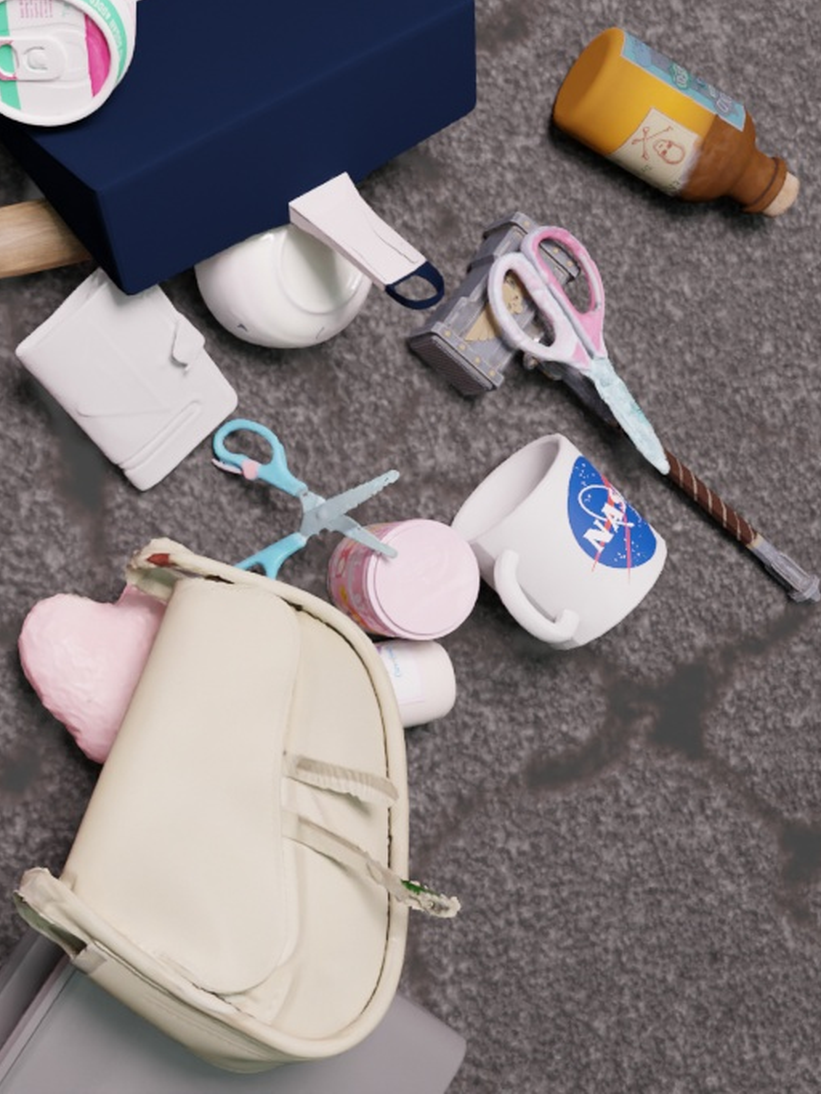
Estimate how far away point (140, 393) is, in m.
0.785
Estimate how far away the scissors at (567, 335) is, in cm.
87.2
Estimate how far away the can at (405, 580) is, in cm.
84.2
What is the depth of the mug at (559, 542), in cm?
85.2
